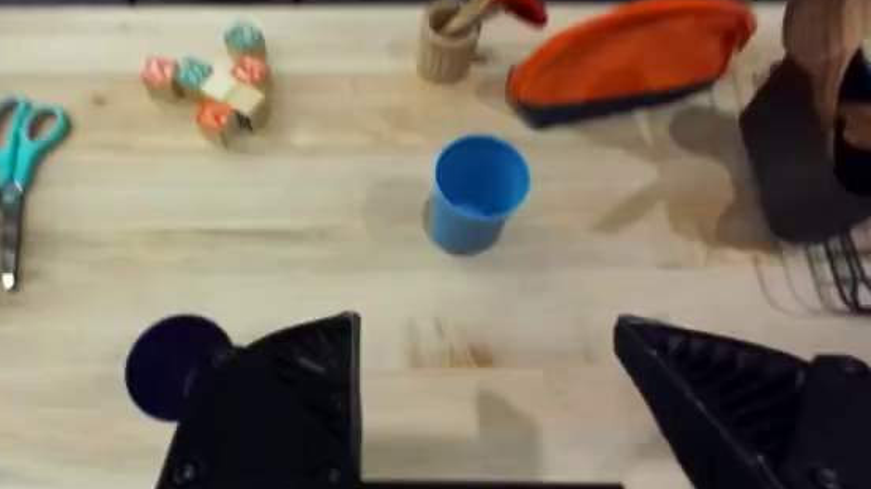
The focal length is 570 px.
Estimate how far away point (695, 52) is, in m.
0.565
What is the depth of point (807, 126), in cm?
45.3
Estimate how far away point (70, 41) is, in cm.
62.4
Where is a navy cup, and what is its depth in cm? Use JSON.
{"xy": [169, 365], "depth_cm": 43.6}
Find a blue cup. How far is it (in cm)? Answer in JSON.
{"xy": [480, 191], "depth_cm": 52.6}
